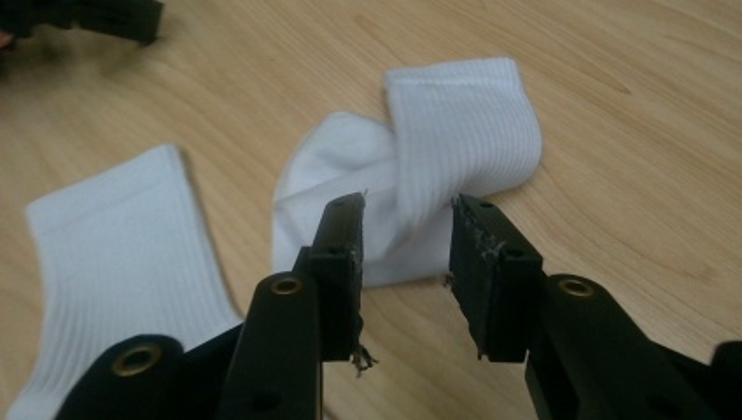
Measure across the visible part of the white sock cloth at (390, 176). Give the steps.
True span ≈ 11.8 cm
Opposite edges: (276, 191), (538, 157)
Span in pixels = √((538 - 276)² + (191 - 157)²) = 264 px
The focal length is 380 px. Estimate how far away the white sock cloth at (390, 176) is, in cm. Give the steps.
Distance = focal length × true span / span in pixels = 380 × 11.8 / 264 = 17.0 cm
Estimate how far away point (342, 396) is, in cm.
14.3
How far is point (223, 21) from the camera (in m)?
0.230
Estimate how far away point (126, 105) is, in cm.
20.7
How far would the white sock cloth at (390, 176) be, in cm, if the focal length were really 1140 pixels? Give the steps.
Distance = focal length × true span / span in pixels = 1140 × 11.8 / 264 = 51.0 cm
